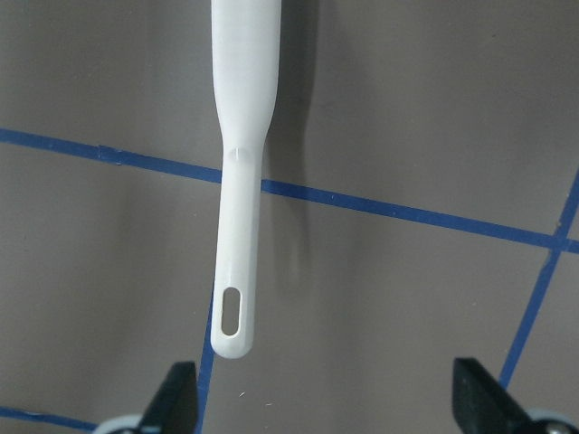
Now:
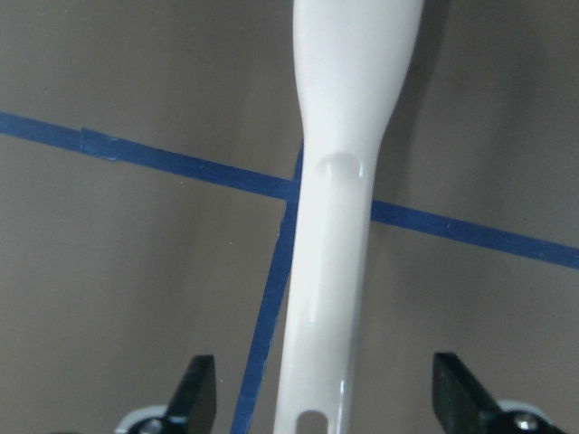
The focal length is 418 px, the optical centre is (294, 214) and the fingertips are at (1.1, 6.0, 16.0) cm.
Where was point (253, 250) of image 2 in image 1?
[209, 221]
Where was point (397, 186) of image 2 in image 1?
[297, 174]
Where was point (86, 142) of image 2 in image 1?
[102, 153]
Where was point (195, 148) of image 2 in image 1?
[169, 154]
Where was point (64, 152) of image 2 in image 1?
[89, 161]
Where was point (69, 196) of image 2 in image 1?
[91, 191]
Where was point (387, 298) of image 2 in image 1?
[300, 248]
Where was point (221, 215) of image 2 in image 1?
[187, 198]
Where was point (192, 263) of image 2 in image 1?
[170, 233]
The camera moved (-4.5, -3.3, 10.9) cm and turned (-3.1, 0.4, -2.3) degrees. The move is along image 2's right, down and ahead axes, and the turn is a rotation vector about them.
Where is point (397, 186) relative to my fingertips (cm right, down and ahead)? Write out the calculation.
In image 1: (297, 174)
Lens distortion: small
Corrected for the turn = (297, 174) rotated by (3.1, -0.4, 2.3) degrees = (296, 151)
Parallax in x = 296 - 397 = -101 px
Pixels from centre = 296 - 294 = 2 px
Depth = (focal length * move right - pixels from centre * move ahead) / parallax = (418 * (-4.5) - 2 * 10.9) / (-101) = (-1881 - 21.8) / (-101) = -1902.8 / (-101) = 18.8 cm
Right of the camera = (x - centre x) * depth / focal length = (397 - 294) * 18.8 / 418 = 4.6 cm
Down from the camera = (y - centre y) * depth / focal length = (186 - 214) * 18.8 / 418 = -1.3 cm
From the fingertips = (right, down, depth) - fingertips = (4.6, -1.3, 18.8) - (1.1, 6.0, 16.0) = (3.5, -7.3, 2.8) cm
Between the fingers? no
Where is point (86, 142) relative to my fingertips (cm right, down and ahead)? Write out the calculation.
In image 1: (102, 153)
Lens distortion: small, but there's too little parallax to triangulate reliably
Depth by eye: about 18.8 cm
Right of the camera = (x - centre x) * depth / focal length = (86 - 294) * 18.8 / 418 = -9.4 cm
Down from the camera = (y - centre y) * depth / focal length = (142 - 214) * 18.8 / 418 = -3.2 cm
From the fingertips = (right, down, depth) - fingertips = (-9.4, -3.2, 18.8) - (1.1, 6.0, 16.0) = (-10.5, -9.2, 2.8) cm
Between the fingers? no
